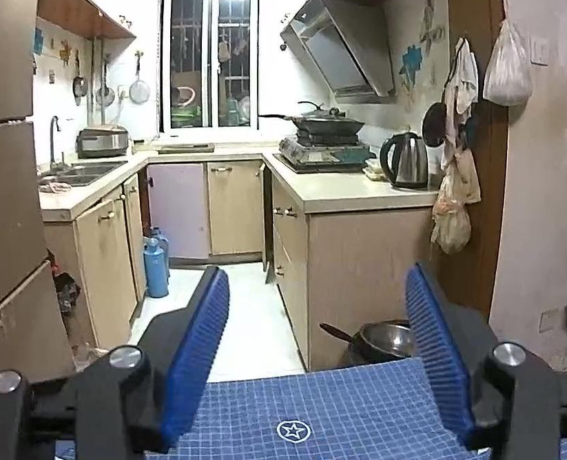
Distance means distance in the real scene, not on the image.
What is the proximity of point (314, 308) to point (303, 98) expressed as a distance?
2.00m

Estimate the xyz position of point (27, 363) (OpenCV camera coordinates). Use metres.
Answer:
(-0.556, 0.305, 0.766)

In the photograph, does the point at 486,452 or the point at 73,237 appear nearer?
the point at 486,452

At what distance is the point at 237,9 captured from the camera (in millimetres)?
2972

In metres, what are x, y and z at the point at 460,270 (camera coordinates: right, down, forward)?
(0.622, 0.156, 1.410)

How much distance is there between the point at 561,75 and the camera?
1113mm

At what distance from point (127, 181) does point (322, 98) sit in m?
1.61

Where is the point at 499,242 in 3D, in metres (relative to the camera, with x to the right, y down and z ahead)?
(0.682, 0.056, 1.228)

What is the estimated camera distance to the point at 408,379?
573 mm

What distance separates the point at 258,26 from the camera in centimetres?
302.5

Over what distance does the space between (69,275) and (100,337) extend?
11.53 inches

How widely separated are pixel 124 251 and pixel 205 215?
911mm

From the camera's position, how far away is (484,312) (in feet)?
4.33

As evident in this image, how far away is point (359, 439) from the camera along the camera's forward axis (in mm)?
464

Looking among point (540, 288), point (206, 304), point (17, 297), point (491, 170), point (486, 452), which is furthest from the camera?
point (540, 288)

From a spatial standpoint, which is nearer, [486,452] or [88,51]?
[486,452]

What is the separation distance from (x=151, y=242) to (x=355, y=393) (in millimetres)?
2048

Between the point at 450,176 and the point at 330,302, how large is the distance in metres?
0.61

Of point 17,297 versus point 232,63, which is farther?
point 232,63

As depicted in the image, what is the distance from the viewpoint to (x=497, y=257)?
1244 millimetres

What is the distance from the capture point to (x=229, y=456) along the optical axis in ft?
1.46

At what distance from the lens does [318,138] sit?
196.0 centimetres

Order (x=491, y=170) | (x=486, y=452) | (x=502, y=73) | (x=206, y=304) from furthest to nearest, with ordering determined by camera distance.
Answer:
(x=491, y=170) > (x=502, y=73) > (x=486, y=452) > (x=206, y=304)
